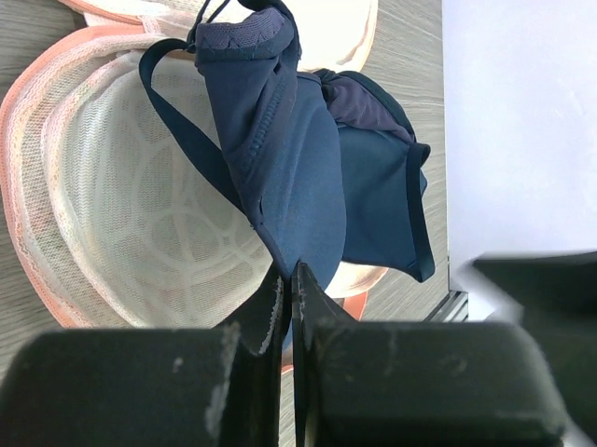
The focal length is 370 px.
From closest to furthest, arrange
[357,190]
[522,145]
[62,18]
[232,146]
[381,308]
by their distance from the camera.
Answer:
[232,146]
[62,18]
[357,190]
[381,308]
[522,145]

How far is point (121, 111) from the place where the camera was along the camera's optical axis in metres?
0.177

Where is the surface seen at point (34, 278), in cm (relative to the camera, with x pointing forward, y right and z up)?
(14.7, -10.8, -2.2)

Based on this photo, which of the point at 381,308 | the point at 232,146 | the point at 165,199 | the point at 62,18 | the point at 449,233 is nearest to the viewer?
the point at 232,146

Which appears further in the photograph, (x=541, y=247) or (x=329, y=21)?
(x=541, y=247)

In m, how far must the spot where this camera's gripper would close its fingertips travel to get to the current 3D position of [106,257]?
0.092

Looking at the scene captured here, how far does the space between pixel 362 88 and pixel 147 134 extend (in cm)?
14.6

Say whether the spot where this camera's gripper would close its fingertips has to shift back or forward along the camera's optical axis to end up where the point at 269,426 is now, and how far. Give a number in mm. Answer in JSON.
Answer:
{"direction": "back", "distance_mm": 84}

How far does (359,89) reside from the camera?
0.814 ft

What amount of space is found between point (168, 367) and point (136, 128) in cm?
17.8

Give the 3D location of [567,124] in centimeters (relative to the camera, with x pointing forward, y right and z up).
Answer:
(52.3, 38.7, 14.7)

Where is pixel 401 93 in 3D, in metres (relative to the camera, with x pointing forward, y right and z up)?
(0.414, 0.116, 0.150)

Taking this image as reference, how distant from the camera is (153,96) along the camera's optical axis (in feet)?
0.556

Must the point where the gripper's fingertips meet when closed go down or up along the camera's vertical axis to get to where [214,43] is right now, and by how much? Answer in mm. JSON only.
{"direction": "up", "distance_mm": 76}

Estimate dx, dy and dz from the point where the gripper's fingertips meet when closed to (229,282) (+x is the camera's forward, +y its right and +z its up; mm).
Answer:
(83, -41, -18)

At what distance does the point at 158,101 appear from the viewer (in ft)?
0.555

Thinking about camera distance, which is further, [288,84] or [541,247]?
[541,247]

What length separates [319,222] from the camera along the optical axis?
175 mm

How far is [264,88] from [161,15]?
3.96 inches

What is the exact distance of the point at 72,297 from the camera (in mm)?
163

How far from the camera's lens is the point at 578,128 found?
1.696 feet

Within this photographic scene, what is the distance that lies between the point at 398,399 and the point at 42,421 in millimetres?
29

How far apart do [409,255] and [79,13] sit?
24.8 centimetres

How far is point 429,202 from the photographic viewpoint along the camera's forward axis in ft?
1.635

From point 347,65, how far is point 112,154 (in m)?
0.221

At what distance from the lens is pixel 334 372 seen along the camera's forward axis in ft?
0.107

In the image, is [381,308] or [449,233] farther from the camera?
[449,233]
